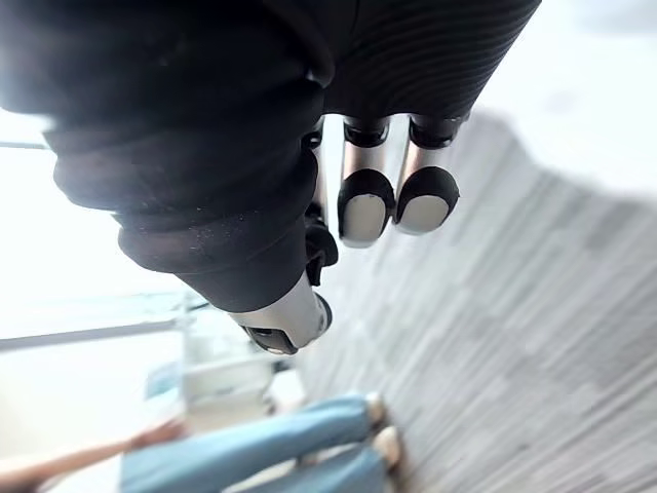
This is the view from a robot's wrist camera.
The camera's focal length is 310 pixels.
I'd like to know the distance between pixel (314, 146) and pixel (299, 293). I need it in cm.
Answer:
Around 4.2 centimeters, point to point.
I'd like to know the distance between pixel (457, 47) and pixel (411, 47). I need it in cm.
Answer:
Around 1.0 centimeters, point to point.
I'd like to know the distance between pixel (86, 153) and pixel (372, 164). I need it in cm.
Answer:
Around 8.8 centimeters, point to point.
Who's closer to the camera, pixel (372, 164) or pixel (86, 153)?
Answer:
Should be pixel (86, 153).
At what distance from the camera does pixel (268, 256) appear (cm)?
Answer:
That's 6.8 centimeters.
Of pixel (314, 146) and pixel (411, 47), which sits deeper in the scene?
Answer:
Farther: pixel (314, 146)
